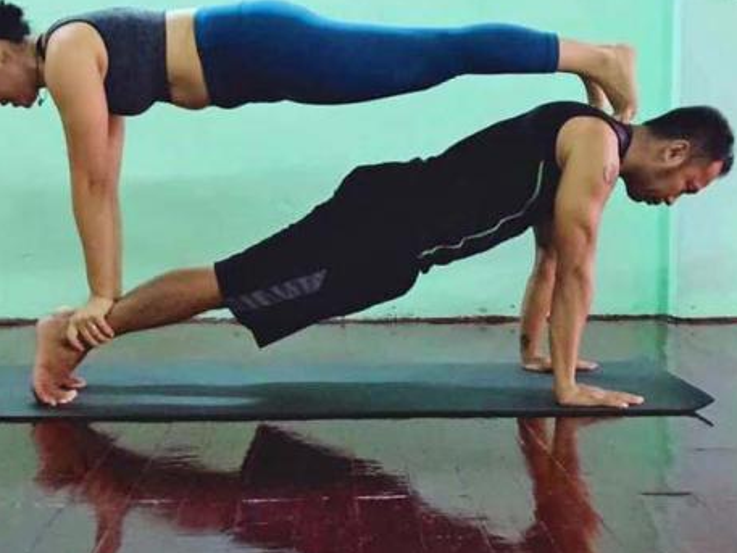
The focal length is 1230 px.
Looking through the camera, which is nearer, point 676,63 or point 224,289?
point 224,289

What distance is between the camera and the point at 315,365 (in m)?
3.36

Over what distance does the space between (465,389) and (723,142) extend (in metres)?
0.83

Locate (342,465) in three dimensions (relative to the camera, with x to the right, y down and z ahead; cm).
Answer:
(-5, 35, 230)

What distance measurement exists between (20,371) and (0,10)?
1.01 metres

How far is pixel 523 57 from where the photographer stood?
2.82 m

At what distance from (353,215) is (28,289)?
1.93 metres

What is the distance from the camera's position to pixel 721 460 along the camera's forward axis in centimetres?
231

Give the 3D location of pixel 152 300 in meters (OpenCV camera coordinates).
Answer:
(-0.48, 0.05, 2.73)

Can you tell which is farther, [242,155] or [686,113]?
[242,155]

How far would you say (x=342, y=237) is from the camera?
8.93 feet

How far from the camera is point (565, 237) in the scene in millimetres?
2683

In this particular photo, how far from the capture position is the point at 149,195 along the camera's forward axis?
4.29 m

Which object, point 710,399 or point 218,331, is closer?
point 710,399

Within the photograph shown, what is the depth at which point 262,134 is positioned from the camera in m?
4.28

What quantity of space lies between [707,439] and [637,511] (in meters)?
0.58

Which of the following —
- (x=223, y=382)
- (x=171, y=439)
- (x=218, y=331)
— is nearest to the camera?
(x=171, y=439)

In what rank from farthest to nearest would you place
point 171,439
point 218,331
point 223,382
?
point 218,331 → point 223,382 → point 171,439

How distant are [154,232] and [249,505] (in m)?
2.40

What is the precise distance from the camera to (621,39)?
432 cm

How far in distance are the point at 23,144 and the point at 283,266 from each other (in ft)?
6.16

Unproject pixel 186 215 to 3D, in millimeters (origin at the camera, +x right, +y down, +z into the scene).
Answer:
(-635, -214, 4296)

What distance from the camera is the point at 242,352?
3.66 m
